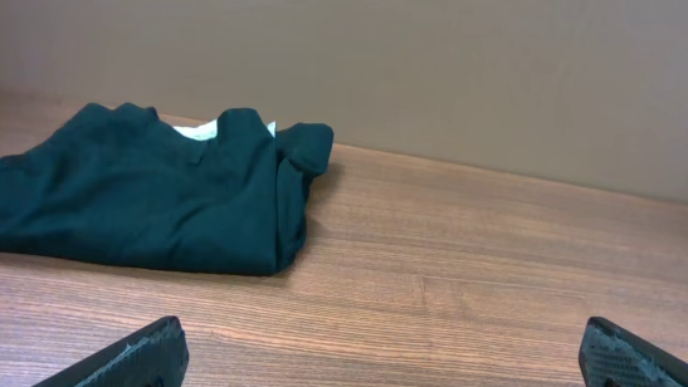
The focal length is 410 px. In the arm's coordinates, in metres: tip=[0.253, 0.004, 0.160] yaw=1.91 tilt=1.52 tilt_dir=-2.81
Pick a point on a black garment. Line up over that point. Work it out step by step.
Black garment: pixel (127, 194)
Spot straight below the gripper: below the picture
Gap right in the picture ~ -0.197 m
Gap up in the picture ~ 0.233 m
Picture right, in the arm's axes = (cos(yaw), sin(yaw)) = (cos(1.91), sin(1.91)) = (-0.333, 0.943)
Picture up, in the arm's axes = (-sin(yaw), cos(yaw)) = (-0.943, -0.333)
Move = gap right * picture right + gap up * picture up = -0.197 * (-0.333, 0.943) + 0.233 * (-0.943, -0.333) = (-0.154, -0.263) m
Target = tip + move = (0.253, 0.004) + (-0.154, -0.263) = (0.099, -0.259) m
Distance to move = sqrt((-0.154)**2 + (-0.263)**2) = 0.305 m
Lined up before the move (within 0.02 m)? 0.305 >= 0.02, so no
